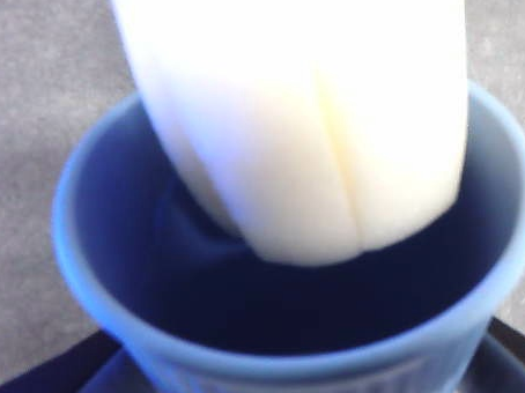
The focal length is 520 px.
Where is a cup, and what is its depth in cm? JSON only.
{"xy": [229, 357], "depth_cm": 6.3}
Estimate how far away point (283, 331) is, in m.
0.107
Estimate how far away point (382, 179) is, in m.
0.079
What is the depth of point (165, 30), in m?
0.066
